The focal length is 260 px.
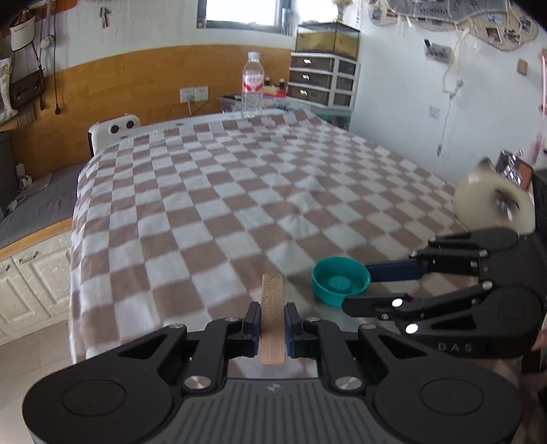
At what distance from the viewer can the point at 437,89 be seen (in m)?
0.767

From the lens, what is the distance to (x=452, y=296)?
0.124m

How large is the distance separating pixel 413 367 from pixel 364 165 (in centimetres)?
47.9

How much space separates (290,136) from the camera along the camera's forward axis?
57.3 cm

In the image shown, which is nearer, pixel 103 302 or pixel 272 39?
pixel 103 302

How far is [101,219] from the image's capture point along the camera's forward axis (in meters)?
0.276

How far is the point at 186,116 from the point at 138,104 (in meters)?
0.294

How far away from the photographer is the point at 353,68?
1.021 m

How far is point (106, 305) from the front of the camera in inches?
7.13

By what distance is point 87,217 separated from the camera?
28.1 cm

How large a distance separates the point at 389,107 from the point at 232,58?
0.925m

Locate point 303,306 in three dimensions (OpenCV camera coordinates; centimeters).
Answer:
(2.4, 4.6, 20.1)

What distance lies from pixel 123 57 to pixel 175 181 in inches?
45.59

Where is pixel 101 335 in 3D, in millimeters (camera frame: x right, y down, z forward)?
(-134, 67, 159)

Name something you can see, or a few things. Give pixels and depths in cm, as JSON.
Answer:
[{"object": "checkered cloth", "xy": [239, 191], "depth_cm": 34.3}]

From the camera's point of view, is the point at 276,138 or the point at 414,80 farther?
the point at 414,80

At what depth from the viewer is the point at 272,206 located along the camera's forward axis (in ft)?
1.037

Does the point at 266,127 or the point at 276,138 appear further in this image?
the point at 266,127
